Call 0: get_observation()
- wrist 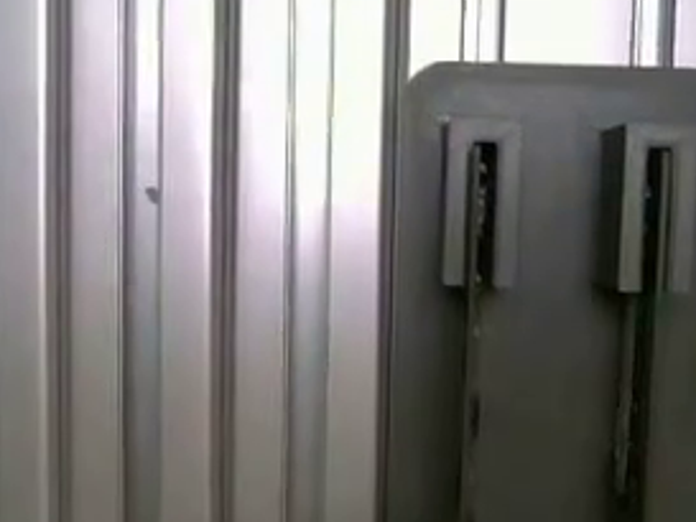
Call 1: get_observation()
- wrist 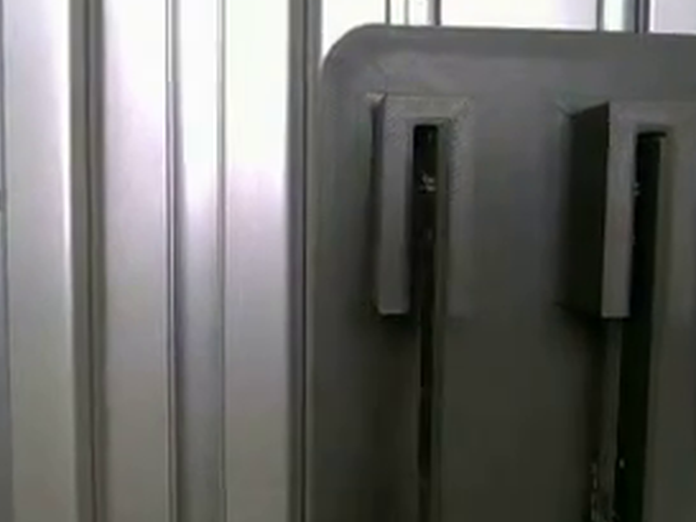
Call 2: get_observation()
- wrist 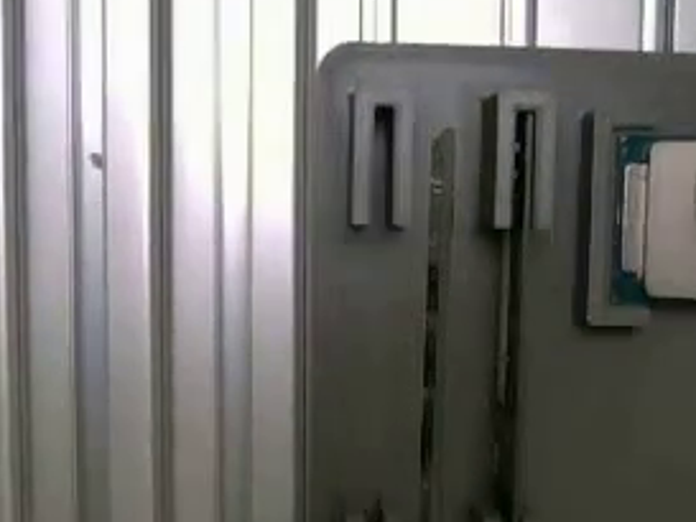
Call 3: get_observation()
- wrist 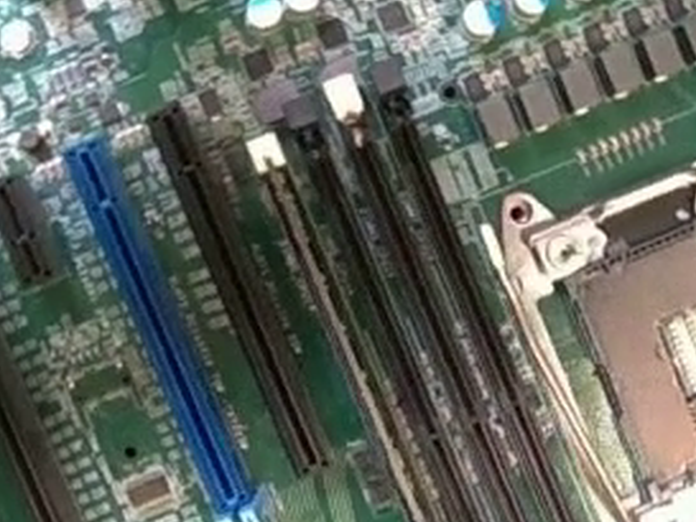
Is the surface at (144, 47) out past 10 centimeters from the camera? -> yes
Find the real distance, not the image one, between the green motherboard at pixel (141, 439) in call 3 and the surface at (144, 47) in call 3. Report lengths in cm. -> 9.3 centimeters
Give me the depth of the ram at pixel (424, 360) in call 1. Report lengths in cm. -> 17.7 centimeters
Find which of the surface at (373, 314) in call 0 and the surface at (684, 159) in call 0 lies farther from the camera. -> the surface at (373, 314) in call 0
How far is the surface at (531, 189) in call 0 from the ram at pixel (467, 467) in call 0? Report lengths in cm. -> 6.5 centimeters
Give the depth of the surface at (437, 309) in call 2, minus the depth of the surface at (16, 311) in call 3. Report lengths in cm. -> 4.0 centimeters
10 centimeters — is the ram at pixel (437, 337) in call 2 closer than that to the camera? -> no
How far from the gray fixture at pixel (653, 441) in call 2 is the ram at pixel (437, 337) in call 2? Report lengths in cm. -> 6.9 centimeters
